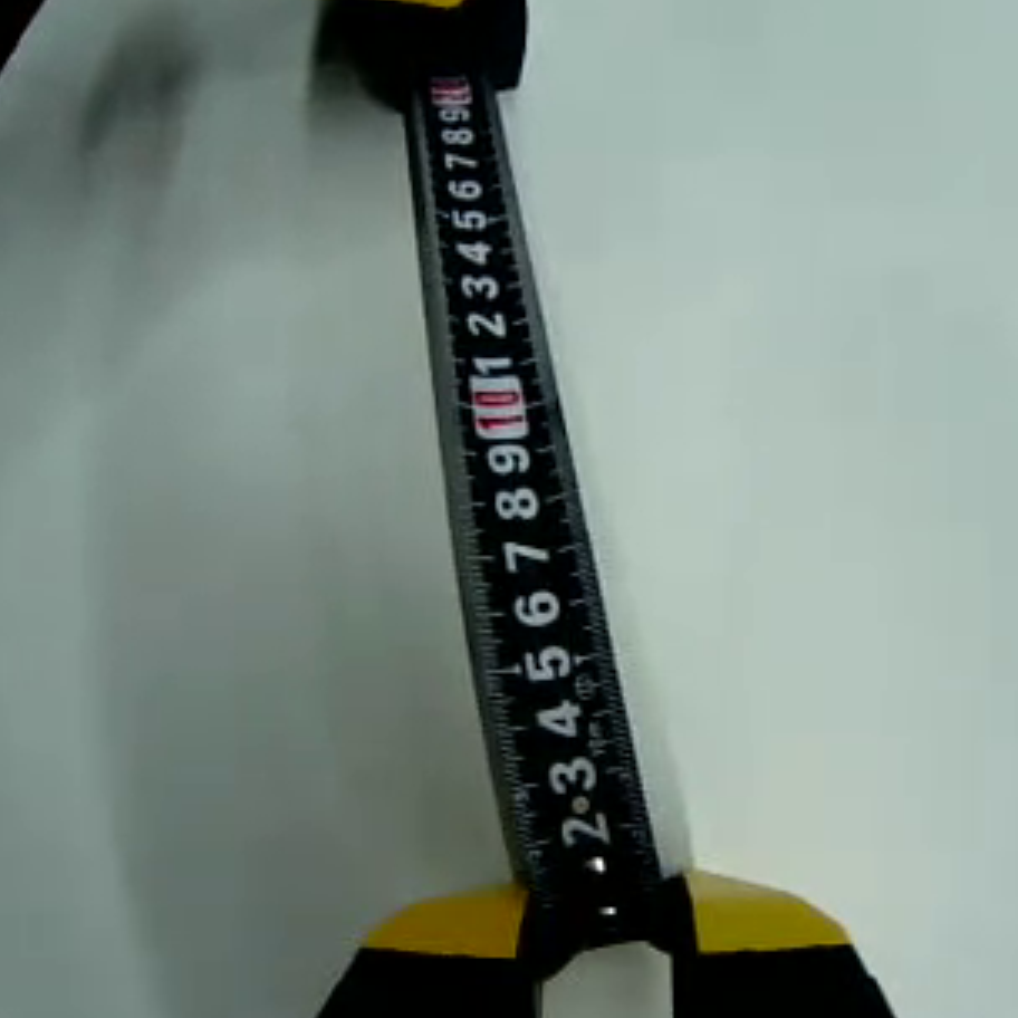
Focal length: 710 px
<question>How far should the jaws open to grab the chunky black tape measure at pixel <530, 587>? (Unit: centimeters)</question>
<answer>Just about 2.1 centimeters.</answer>
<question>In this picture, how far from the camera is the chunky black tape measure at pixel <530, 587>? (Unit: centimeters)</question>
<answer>The camera is 11.6 centimeters from the chunky black tape measure at pixel <530, 587>.</answer>
